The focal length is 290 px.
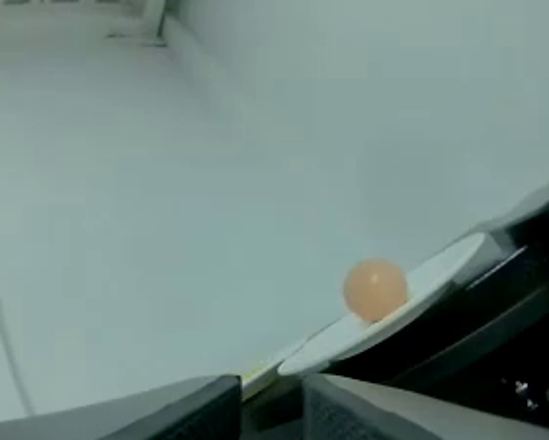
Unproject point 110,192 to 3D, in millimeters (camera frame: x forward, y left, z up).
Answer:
(827, 492, 85)

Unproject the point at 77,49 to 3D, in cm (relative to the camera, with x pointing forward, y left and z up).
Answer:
(117.3, 94.4, 82.7)

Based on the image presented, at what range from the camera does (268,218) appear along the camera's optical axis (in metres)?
1.017

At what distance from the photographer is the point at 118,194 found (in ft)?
2.734

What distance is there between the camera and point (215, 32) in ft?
3.960

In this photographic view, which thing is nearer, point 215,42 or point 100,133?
point 100,133

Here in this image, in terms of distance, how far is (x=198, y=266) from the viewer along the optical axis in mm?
806

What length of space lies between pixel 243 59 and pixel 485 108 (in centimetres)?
90.0

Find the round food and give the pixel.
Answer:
(376, 288)

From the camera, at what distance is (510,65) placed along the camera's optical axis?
535 mm

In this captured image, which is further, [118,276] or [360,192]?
[360,192]

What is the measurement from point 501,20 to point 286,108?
709 millimetres

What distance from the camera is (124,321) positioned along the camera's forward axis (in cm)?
64.0

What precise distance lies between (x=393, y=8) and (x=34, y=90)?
4.190 feet

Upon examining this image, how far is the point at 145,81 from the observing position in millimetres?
1214

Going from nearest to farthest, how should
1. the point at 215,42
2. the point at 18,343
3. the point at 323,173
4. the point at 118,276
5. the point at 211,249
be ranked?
1. the point at 18,343
2. the point at 118,276
3. the point at 211,249
4. the point at 323,173
5. the point at 215,42

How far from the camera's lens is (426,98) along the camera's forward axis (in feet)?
2.295

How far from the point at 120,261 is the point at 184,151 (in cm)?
49.2
